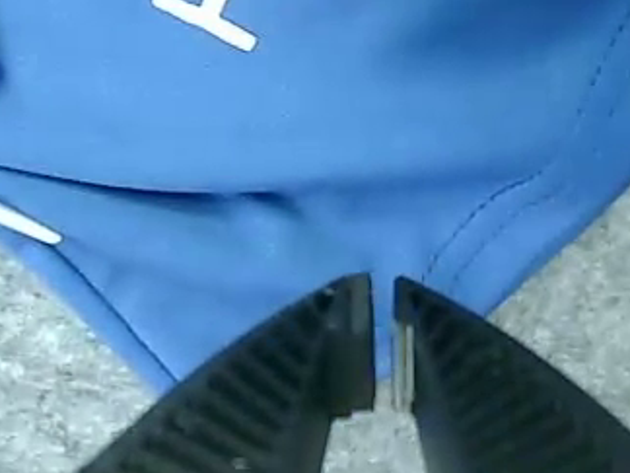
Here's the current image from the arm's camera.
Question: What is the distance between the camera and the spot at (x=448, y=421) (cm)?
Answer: 10.5 centimeters

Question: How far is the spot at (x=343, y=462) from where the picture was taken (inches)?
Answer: 8.3 inches

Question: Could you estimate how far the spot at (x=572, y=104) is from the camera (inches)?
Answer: 6.2 inches

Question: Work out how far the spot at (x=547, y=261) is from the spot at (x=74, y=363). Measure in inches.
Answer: 4.1 inches

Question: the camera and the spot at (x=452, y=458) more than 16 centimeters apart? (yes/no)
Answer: No

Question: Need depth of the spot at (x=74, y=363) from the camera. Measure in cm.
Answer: 20.0 centimeters

